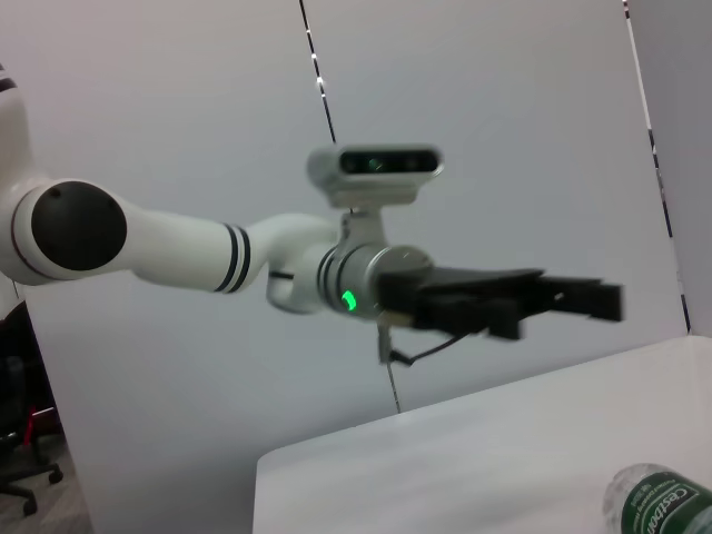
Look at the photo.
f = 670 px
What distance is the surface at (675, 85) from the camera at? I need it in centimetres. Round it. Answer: I'd estimate 82 cm.
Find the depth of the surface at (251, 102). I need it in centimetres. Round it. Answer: Its depth is about 83 cm.
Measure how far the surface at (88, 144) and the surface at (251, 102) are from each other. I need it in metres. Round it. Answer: Looks like 0.20 m.
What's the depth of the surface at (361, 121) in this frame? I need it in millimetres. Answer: Estimated at 849 mm.
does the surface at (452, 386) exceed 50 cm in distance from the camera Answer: yep
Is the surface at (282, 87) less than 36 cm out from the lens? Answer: nope
